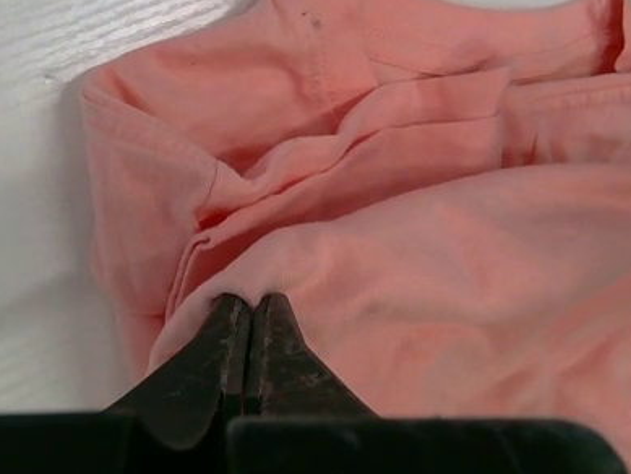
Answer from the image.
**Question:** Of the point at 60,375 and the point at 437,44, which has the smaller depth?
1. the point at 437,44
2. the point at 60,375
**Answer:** 2.

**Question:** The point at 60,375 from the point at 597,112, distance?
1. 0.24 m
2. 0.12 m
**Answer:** 1.

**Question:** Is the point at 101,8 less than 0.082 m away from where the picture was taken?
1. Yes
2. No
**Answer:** 2.

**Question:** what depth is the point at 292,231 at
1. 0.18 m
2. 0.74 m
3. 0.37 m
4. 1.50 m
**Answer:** 1.

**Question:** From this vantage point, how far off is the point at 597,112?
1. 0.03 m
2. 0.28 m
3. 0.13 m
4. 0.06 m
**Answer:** 2.

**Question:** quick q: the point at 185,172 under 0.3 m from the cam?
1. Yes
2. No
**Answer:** 1.

